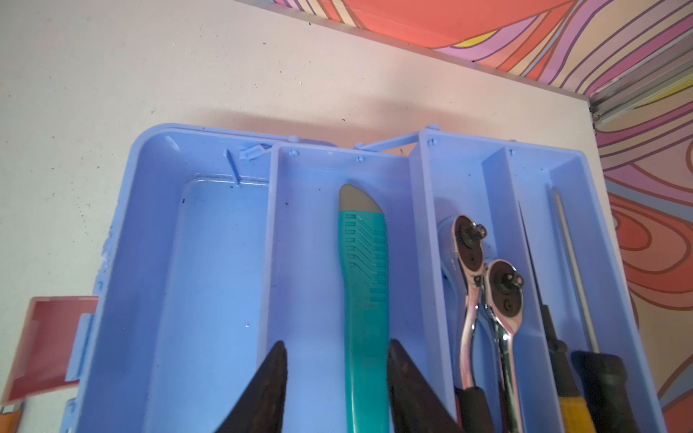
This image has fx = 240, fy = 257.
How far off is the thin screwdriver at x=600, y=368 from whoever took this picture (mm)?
130 mm
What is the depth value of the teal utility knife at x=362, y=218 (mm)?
164 mm
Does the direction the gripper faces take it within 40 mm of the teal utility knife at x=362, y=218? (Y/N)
Y
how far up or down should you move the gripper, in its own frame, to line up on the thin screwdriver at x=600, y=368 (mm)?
down 39 mm
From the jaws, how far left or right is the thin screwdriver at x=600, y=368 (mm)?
right 145 mm
